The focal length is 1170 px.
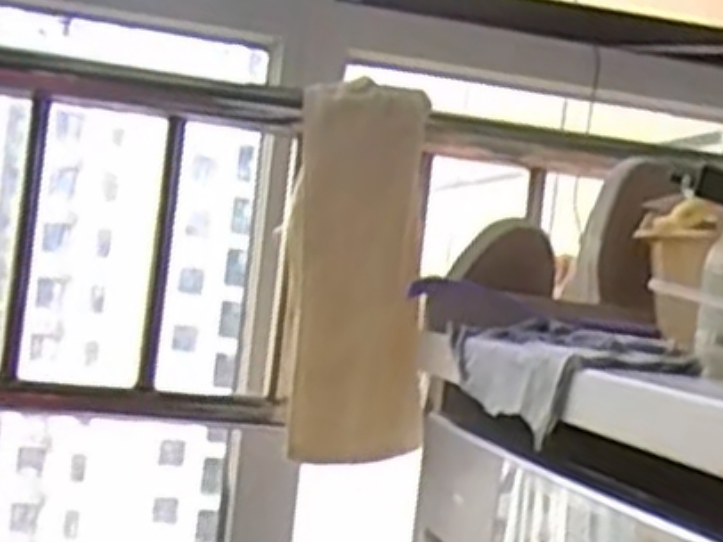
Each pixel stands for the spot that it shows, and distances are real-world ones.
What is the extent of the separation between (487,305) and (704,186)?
0.264m

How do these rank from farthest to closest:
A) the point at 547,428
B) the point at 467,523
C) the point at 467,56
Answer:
the point at 467,56 → the point at 467,523 → the point at 547,428

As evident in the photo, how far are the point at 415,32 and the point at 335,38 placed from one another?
0.314 feet

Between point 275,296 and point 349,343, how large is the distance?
85mm

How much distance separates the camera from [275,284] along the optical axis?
1.112m

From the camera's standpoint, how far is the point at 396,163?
1083 millimetres

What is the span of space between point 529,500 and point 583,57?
0.594 metres

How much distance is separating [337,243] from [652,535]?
491 millimetres

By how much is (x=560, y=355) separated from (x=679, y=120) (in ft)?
2.070

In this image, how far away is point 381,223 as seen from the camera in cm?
109.2

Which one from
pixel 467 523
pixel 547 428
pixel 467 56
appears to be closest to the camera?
pixel 547 428

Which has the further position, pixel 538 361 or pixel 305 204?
pixel 305 204

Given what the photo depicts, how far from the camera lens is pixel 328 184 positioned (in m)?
1.090

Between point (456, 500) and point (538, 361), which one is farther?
point (456, 500)

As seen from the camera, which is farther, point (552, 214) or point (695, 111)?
point (695, 111)

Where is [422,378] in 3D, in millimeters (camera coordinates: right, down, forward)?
(58, 102, 1108)

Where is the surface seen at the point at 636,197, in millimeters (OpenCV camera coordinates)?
(261, -70, 1114)

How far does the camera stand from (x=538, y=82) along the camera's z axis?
1.279m

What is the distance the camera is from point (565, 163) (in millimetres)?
1292

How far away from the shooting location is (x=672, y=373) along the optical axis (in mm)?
851

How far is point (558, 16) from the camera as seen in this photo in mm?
1287

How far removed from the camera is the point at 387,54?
1262mm

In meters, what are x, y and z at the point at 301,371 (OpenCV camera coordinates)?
(-0.056, 0.094, 1.093)
